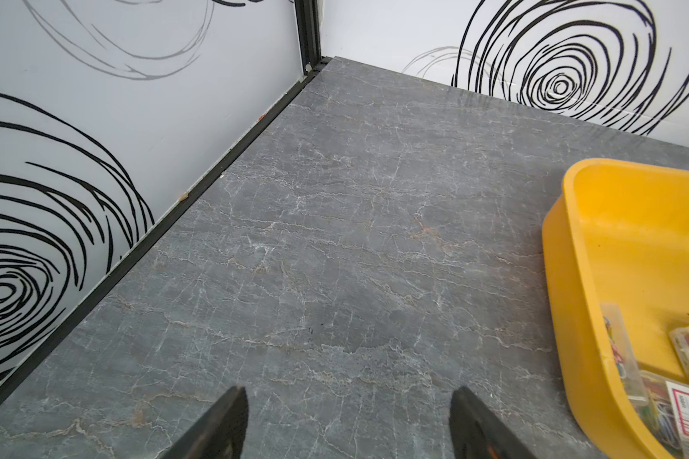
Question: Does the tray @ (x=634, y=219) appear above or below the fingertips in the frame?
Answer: Above

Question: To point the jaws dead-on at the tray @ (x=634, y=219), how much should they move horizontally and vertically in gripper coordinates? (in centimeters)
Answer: Right by 29.5 cm; down by 2.7 cm

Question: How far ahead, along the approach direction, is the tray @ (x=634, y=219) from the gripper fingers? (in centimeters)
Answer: 20.3 cm

